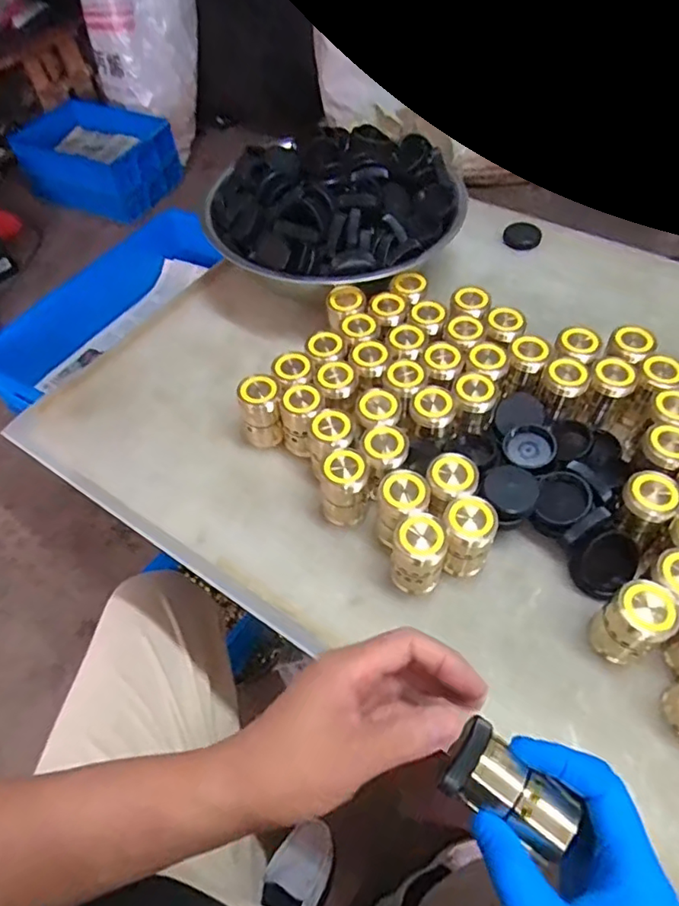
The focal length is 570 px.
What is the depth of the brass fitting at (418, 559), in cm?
42.4
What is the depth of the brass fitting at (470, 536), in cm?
43.3
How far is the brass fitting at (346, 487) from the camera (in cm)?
46.2
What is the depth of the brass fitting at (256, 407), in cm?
51.4
